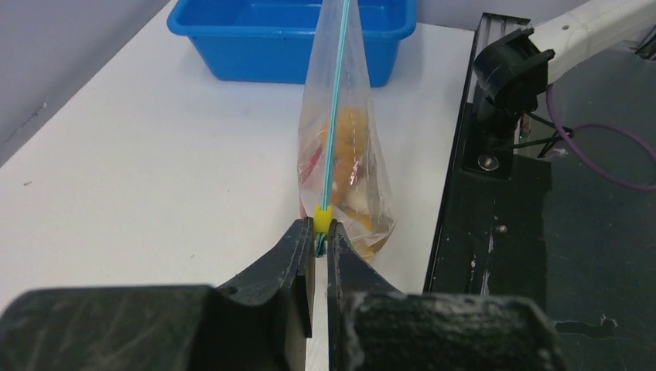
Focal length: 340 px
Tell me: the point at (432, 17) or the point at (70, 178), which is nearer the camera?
point at (70, 178)
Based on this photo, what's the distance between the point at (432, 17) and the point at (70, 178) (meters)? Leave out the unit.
0.727
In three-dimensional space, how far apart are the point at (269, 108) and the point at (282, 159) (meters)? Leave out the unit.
0.116
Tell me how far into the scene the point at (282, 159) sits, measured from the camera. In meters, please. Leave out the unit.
0.524
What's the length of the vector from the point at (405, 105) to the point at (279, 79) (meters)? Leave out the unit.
0.227
